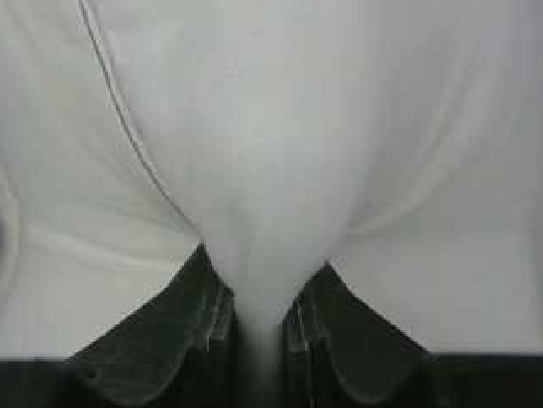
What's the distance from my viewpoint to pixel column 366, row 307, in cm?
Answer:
9.8 cm
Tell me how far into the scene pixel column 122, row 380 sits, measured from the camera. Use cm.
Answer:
7.2 cm
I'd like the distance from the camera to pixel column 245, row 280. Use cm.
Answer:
11.2 cm
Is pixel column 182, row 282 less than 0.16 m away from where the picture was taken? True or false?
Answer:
true
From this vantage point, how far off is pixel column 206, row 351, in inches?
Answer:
3.3 in
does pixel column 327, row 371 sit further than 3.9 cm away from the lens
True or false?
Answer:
true
